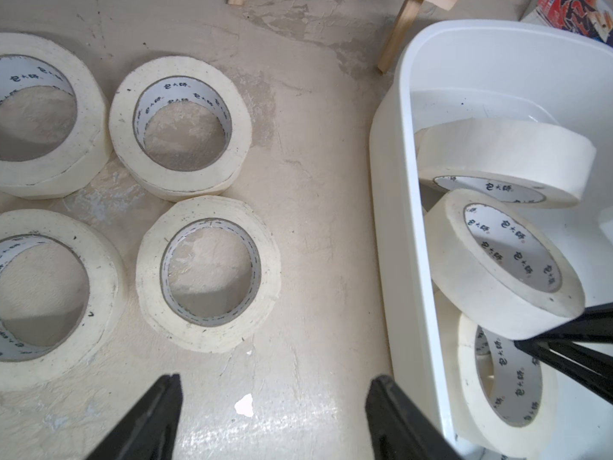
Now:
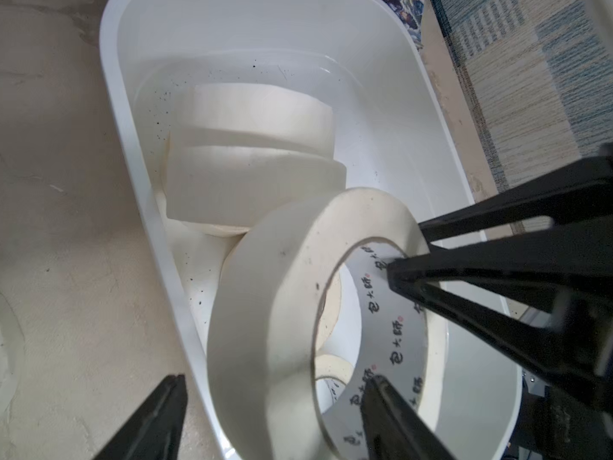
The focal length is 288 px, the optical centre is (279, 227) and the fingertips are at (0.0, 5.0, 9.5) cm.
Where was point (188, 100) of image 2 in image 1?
[466, 127]
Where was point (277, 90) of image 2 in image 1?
[556, 129]
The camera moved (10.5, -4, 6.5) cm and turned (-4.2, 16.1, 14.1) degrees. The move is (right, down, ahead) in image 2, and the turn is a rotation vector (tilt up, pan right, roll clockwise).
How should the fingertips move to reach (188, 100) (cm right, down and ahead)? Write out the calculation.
In image 1: (466, 127)
Lens distortion: small
Without the rotation = (466, 127) rotated by (4.2, -16.1, -14.1) degrees = (343, 86)
Parallax in x = 343 - 188 = 155 px
Pixels from centre = 343 - 279 = 64 px
Depth = (focal length × move right - pixels from centre × move ahead) / parallax = (288 × 10.5 - 64 × 6.5) / 155 = (3024 - 416) / 155 = 2608 / 155 = 16.8 cm
Right of the camera ≈ -5.3 cm
Down from the camera ≈ -6.9 cm
From the fingertips = (right, down, depth) - fingertips = (-5.3, -6.9, 16.8) - (0.0, 5.0, 9.5) = (-5.3, -11.9, 7.3) cm
Between the fingers? no
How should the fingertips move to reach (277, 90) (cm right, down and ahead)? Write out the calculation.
In image 1: (556, 129)
Lens distortion: small
Without the rotation = (556, 129) rotated by (4.2, -16.1, -14.1) degrees = (410, 78)
Parallax in x = 410 - 277 = 133 px
Pixels from centre = 410 - 279 = 131 px
Depth = (focal length × move right - pixels from centre × move ahead) / parallax = (288 × 10.5 - 131 × 6.5) / 133 = (3024 - 851.5) / 133 = 2172.5 / 133 = 16.3 cm
Right of the camera ≈ -0.1 cm
Down from the camera ≈ -7.3 cm
From the fingertips = (right, down, depth) - fingertips = (-0.1, -7.3, 16.3) - (0.0, 5.0, 9.5) = (-0.1, -12.3, 6.8) cm
Between the fingers? no
